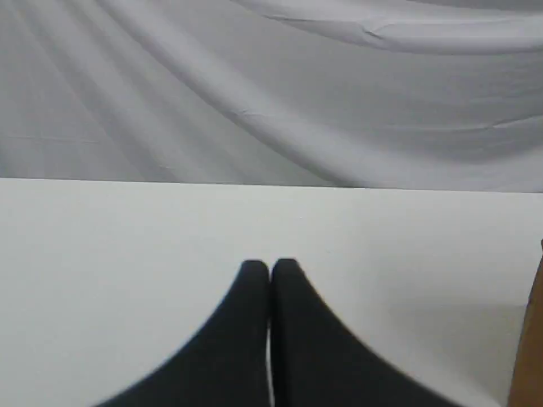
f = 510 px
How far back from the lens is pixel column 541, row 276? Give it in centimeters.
around 33.8cm
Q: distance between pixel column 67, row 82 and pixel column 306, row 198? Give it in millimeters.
around 838mm
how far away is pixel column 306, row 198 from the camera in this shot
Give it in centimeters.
around 70.5cm
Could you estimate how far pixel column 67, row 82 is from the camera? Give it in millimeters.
around 1257mm
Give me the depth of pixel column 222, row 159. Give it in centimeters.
around 138.2cm
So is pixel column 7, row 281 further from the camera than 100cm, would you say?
nope
